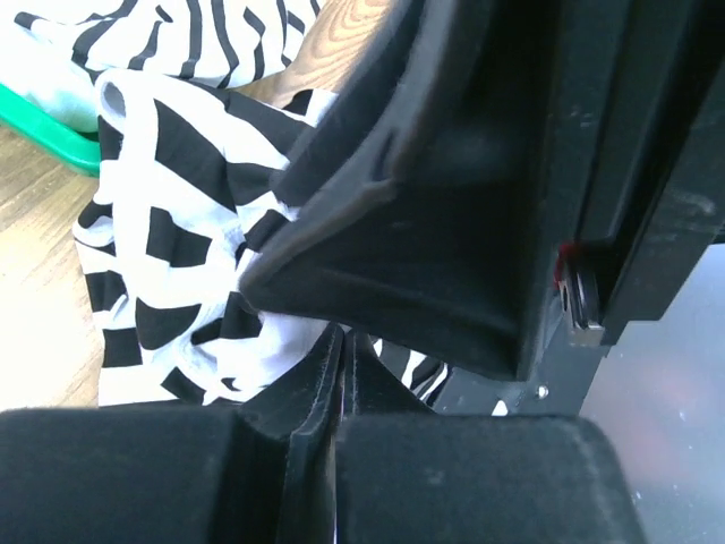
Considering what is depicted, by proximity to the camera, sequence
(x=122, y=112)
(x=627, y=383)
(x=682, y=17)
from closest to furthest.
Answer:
(x=682, y=17)
(x=122, y=112)
(x=627, y=383)

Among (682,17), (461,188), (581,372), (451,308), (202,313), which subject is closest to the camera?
(682,17)

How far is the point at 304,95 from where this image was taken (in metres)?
0.246

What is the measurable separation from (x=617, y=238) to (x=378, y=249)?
0.047 metres

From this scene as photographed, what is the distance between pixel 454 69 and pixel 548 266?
0.131ft

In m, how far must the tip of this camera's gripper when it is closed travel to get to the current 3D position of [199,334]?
0.097

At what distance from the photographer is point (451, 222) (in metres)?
0.087

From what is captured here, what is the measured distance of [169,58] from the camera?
0.597 ft

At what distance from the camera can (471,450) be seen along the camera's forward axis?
3.1cm

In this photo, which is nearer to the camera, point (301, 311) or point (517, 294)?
point (517, 294)

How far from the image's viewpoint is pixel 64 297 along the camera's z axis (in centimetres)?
21.7

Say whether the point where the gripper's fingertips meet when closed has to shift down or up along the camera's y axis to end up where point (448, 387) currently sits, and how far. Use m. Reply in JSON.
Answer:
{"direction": "down", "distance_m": 0.059}

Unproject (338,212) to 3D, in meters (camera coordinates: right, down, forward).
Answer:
(-0.005, -0.013, 0.089)

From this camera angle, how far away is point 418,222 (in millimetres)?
88

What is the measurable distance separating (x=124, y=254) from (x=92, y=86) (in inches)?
2.98

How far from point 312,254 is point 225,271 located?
119mm

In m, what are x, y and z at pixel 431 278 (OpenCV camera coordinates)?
(0.015, 0.000, 0.102)

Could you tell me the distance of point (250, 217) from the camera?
20.0 cm

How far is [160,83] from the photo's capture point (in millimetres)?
166

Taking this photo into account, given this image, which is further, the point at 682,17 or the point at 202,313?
the point at 202,313

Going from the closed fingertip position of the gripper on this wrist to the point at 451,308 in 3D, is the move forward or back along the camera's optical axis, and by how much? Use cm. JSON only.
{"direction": "back", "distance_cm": 4.2}

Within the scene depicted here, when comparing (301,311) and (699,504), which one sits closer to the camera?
(301,311)

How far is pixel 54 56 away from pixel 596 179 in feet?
0.675

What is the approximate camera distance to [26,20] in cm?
16.2

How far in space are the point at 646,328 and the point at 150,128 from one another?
1.475ft

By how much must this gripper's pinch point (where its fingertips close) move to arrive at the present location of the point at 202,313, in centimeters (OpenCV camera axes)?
(-6.9, -0.2, 5.6)

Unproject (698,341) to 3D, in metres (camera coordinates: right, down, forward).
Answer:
(0.350, 0.068, 0.461)
